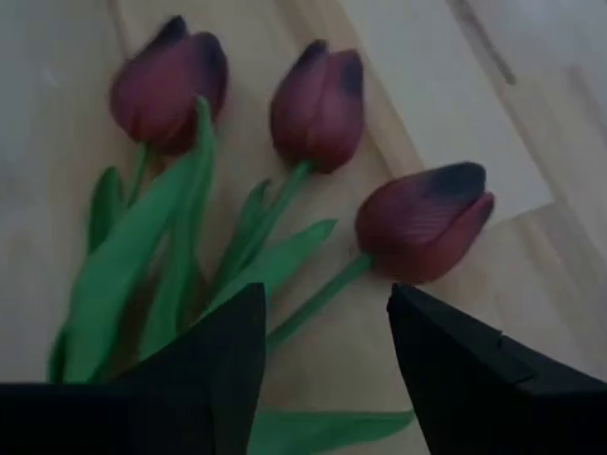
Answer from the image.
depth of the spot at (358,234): 0.133 m.
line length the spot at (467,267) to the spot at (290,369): 0.071 m.
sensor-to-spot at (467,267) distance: 0.145 m.
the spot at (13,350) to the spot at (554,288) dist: 0.184 m.
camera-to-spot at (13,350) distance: 0.131 m.
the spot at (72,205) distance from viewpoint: 0.146 m.
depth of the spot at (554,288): 0.144 m.
